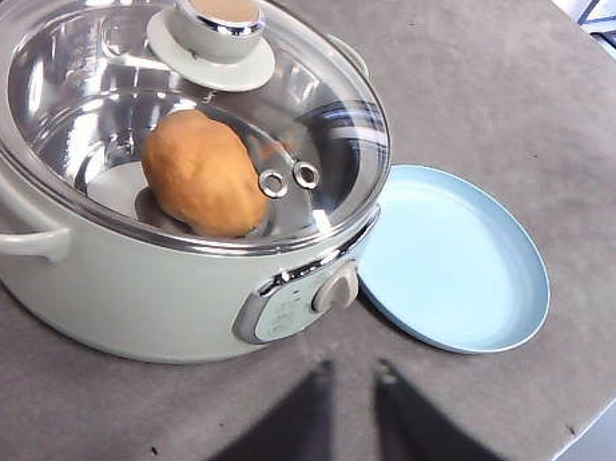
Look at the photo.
Operator: How far ahead of the fingertips is the orange-brown potato @ <201, 175>, measured along the gripper's pointing direction, in millimeters? Return JSON.
Robot: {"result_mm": 243}
Operator: How far ahead of the fingertips is the lid @ <79, 56>, measured along the gripper's pointing direction, in millimeters? Return JSON.
Robot: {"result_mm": 281}
Operator: How far ahead of the fingertips is the plate @ <452, 263>, measured along the gripper's pointing direction, in millimeters? Return JSON.
Robot: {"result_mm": 392}
Operator: Where is the lid @ <79, 56> left-right relative to the gripper fingers, and how far, in millimeters? Return JSON. Count right as positive.
Robot: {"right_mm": -170}
Operator: How far do I need to slide sideways to line up with the orange-brown potato @ <201, 175>, in millimeters? Return JSON. Count right as positive.
Robot: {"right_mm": -92}
Operator: What's the vertical misalignment between the gripper heading and the lid @ <79, 56>, seen in the wrist cam, in millimeters? Return JSON. Positive means up.
Robot: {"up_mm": 56}
Operator: What direction, left or right, puts the gripper in line with the plate @ <452, 263>? Return JSON.
Robot: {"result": "right"}
